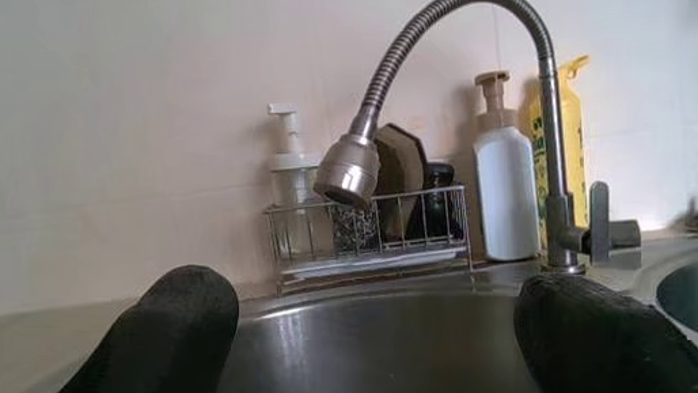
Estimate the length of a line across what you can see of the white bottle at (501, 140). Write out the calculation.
Physical size: about 18.2 cm
Edge pixels: (495, 73), (514, 258)
Size in pixels = sqrt((514 - 495)^2 + (258 - 73)^2) = 186 px
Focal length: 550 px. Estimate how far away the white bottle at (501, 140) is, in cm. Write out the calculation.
Distance = focal length * physical size / size in pixels = 550 * 18.2 / 186 = 53.8 cm
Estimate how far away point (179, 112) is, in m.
0.595
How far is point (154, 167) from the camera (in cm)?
60.3
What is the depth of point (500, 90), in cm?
54.4
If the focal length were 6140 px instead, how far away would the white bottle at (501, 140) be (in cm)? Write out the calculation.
Distance = focal length * physical size / size in pixels = 6140 * 18.2 / 186 = 600.8 cm
